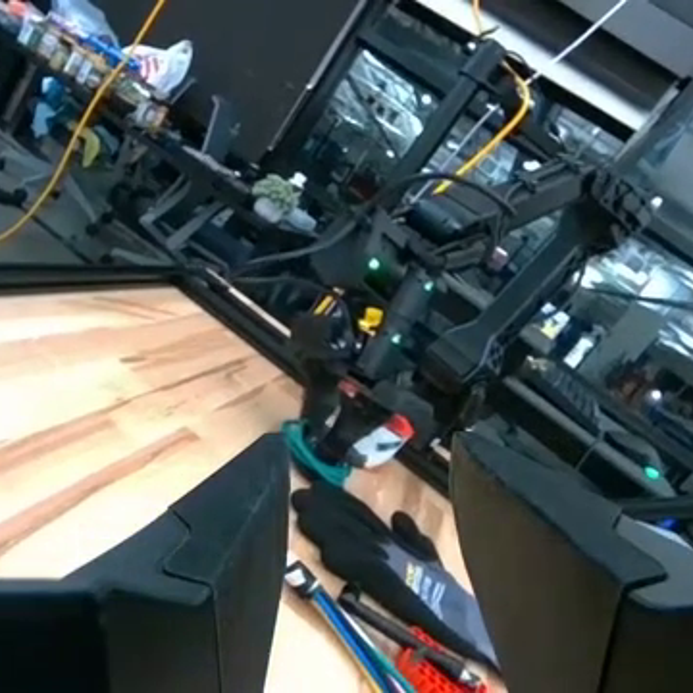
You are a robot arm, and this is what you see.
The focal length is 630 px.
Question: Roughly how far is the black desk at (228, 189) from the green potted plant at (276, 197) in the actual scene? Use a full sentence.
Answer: The direct distance between the black desk at (228, 189) and the green potted plant at (276, 197) works out to 16.2 centimeters.

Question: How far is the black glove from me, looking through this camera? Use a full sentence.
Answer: The black glove appears at a camera distance of 49.7 centimeters.

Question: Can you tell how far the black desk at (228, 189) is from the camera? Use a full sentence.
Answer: Measured from the camera, the black desk at (228, 189) is 206.8 centimeters away.

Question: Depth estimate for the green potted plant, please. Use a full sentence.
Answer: Looking through the camera, the green potted plant is about 209.2 centimeters away.

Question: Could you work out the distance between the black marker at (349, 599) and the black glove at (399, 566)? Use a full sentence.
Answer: The estimated distance from the black glove at (399, 566) to the black marker at (349, 599) is 7.9 centimeters.

